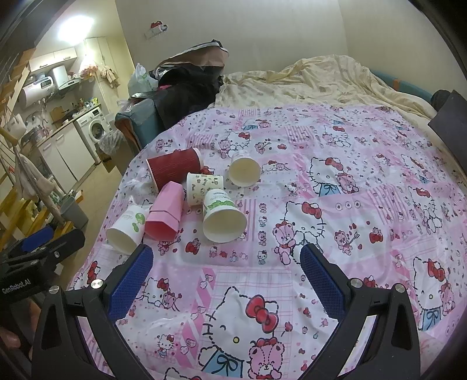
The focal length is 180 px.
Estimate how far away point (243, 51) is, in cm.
121.3
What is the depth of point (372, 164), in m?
0.343
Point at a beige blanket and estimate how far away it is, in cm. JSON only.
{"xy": [329, 79], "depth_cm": 95.4}
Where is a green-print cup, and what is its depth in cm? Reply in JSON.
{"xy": [125, 234], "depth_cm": 26.5}
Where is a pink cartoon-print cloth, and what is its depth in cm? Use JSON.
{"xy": [350, 181], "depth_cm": 33.1}
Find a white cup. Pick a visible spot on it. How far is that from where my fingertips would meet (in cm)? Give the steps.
Where the fingertips would meet: at (227, 243), depth ≈ 12.9 cm
White cup: at (224, 223), depth ≈ 28.7 cm
Ahead = object depth - fingertip depth = 28.7 - 12.9 = 15.8 cm
Right of the fingertips ≈ -0.3 cm
Down from the fingertips ≈ 1.1 cm
Total distance = sqrt(ahead^2 + right^2 + down^2) = sqrt(15.8^2 + (-0.3)^2 + 1.1^2) = 15.8 cm
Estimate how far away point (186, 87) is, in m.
0.948
